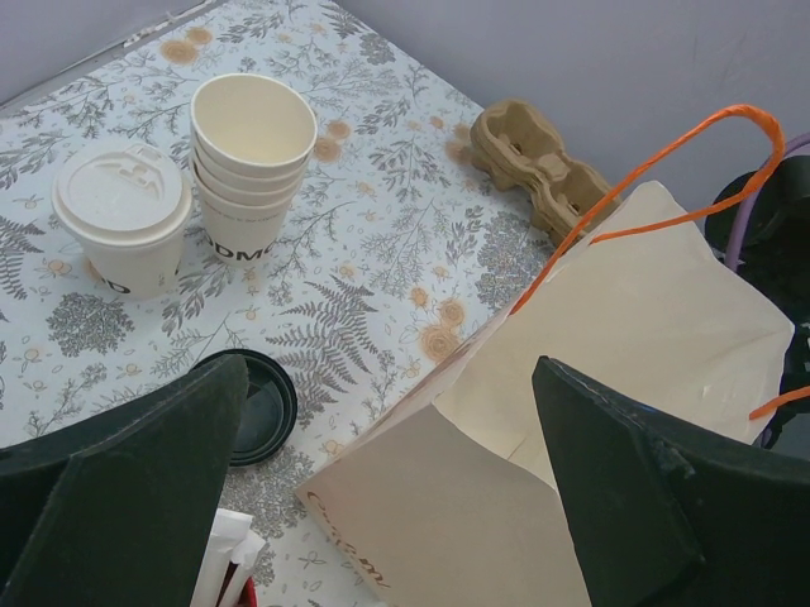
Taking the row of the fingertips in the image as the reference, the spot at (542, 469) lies below it.
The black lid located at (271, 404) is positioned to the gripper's left.
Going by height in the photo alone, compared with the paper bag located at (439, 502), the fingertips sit higher.
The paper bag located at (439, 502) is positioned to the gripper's right.
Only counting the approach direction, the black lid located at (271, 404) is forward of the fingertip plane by 5 inches.
